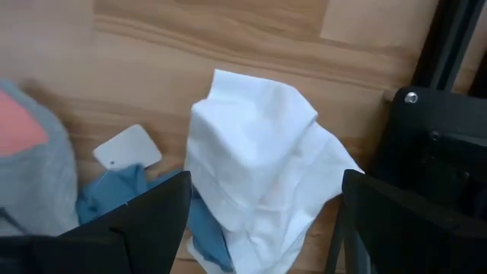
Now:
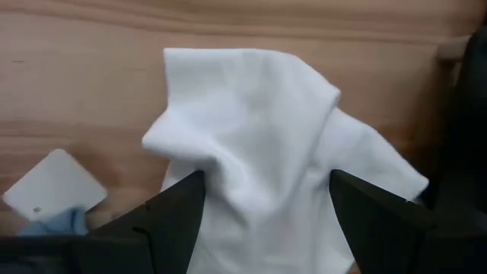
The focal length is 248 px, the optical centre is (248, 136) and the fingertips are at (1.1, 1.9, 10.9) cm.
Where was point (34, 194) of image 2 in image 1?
[114, 152]
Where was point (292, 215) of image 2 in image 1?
[279, 180]
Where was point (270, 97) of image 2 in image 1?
[276, 109]
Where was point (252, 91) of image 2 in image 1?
[265, 104]
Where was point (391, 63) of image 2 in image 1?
[353, 97]
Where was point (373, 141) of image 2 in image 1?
[335, 145]
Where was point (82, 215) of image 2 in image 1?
[142, 170]
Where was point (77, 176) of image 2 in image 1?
[147, 143]
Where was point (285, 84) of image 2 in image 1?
[285, 104]
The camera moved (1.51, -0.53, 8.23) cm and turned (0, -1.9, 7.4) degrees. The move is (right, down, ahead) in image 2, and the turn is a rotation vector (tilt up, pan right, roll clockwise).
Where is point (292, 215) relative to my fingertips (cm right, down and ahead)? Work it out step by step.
In image 1: (279, 180)
Lens distortion: small
Without the rotation = (279, 180) rotated by (0, 1.9, -7.4) degrees = (293, 175)
Disparity in y = 175 - 215 = -40 px
Pixels from centre = 175 - 136 = 39 px
Depth = (focal length * move down - pixels from centre * move ahead) / disparity = (248 * (-0.53) - 39 * 8.23) / (-40) = (-131.44 - 320.97) / (-40) = -452.41 / (-40) = 11.3 cm
Right of the camera = (x - centre x) * depth / focal length = (292 - 248) * 11.3 / 248 = 2.0 cm
Down from the camera = (y - centre y) * depth / focal length = (215 - 136) * 11.3 / 248 = 3.6 cm
Offset = (right, down, depth) - fingertips = (2.0, 3.6, 11.3) - (1.1, 1.9, 10.9) = (0.9, 1.7, 0.4) cm
Between the fingers? maybe
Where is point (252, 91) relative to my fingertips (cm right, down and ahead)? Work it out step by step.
In image 1: (265, 104)
Lens distortion: small
Without the rotation = (265, 104) rotated by (0, 1.9, -7.4) degrees = (269, 101)
Disparity in x = 269 - 252 = 17 px
Pixels from centre = 269 - 248 = 21 px
Depth = (focal length * move right - pixels from centre * move ahead) / disparity = (248 * 1.51 - 21 * 8.23) / 17 = (374.48 - 172.83) / 17 = 201.65 / 17 = 11.9 cm
Right of the camera = (x - centre x) * depth / focal length = (252 - 248) * 11.9 / 248 = 0.2 cm
Down from the camera = (y - centre y) * depth / focal length = (91 - 136) * 11.9 / 248 = -2.2 cm
Offset = (right, down, depth) - fingertips = (0.2, -2.2, 11.9) - (1.1, 1.9, 10.9) = (-0.9, -4.1, 1.0) cm
Between the fingers? no
